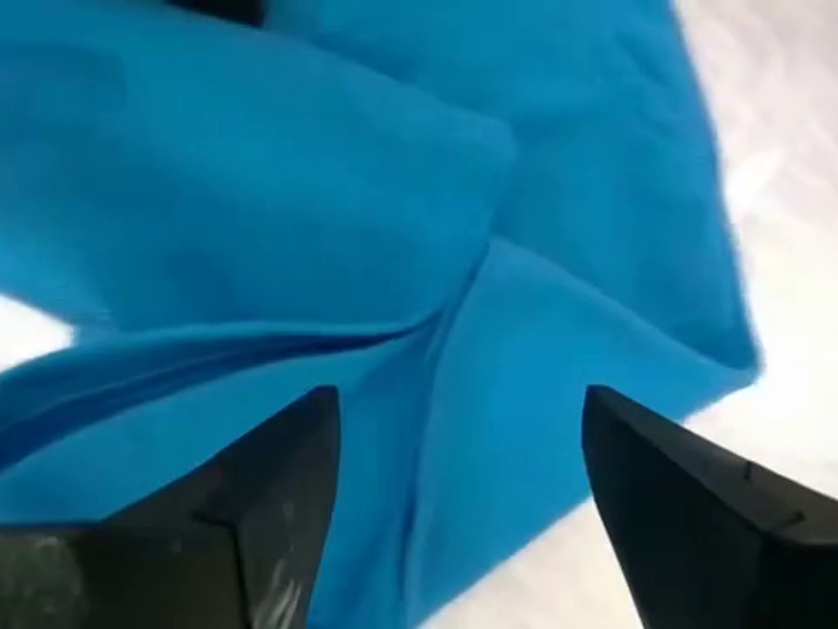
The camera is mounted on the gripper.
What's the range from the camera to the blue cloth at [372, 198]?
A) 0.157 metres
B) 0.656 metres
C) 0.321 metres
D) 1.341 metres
A
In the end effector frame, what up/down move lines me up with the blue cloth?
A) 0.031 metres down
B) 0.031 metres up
B
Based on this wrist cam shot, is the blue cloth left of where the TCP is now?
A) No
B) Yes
B
